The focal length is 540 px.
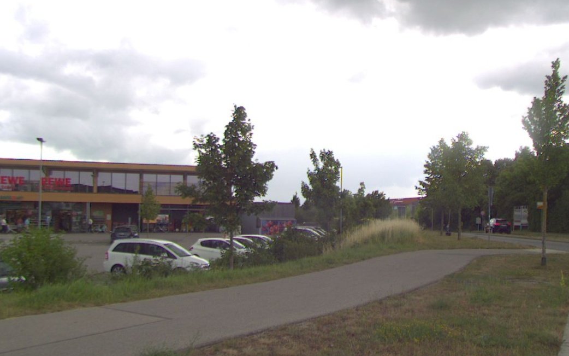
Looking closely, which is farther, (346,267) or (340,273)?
(346,267)

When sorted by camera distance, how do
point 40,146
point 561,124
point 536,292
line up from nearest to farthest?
1. point 536,292
2. point 561,124
3. point 40,146

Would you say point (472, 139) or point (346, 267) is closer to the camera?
point (346, 267)

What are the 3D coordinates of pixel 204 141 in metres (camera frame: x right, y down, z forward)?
(-2.62, -1.13, 18.22)

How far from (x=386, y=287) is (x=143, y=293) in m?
4.27

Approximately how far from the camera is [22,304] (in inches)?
311

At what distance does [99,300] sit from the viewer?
27.6 feet

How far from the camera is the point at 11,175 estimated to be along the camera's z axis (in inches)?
2310

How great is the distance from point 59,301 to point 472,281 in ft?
24.1

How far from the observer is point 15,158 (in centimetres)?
6452

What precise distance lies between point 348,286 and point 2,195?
5715 cm

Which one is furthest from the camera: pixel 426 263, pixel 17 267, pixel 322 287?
pixel 426 263

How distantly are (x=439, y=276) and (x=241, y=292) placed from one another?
180 inches

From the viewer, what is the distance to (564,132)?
14.2 meters

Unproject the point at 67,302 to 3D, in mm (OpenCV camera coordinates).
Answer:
(-3219, 1794, 8226)

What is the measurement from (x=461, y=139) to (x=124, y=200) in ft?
136

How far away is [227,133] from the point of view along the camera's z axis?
1891 centimetres

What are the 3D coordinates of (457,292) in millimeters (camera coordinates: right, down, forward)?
(2927, 1859, 8910)

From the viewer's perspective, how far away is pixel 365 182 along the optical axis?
1924 inches

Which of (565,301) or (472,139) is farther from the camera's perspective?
(472,139)

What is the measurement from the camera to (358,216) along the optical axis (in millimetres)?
48569

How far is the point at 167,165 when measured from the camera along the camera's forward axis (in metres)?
68.5

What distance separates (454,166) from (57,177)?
147ft
